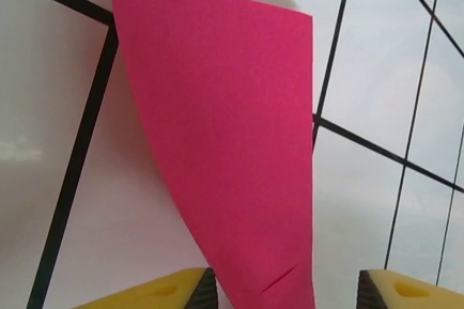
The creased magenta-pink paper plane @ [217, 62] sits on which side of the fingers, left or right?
left
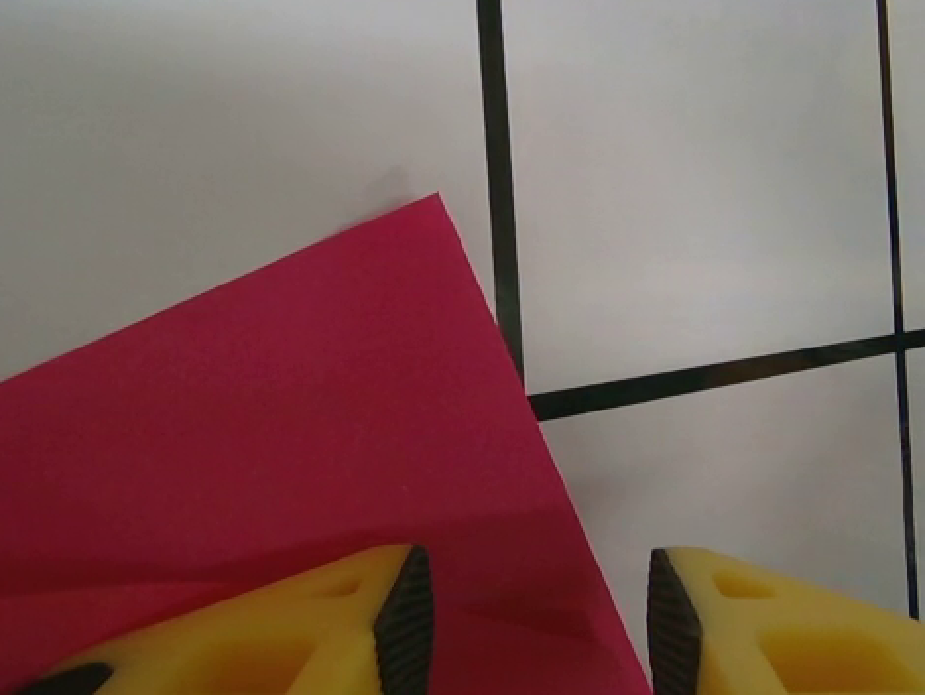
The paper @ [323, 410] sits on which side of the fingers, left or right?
left
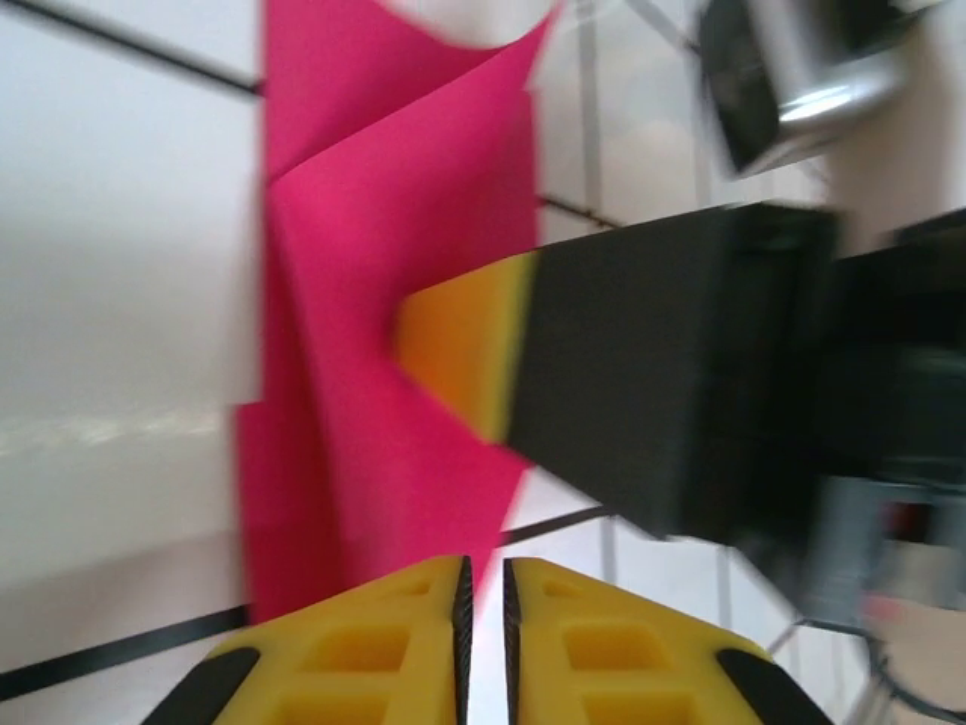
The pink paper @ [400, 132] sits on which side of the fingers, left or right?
left
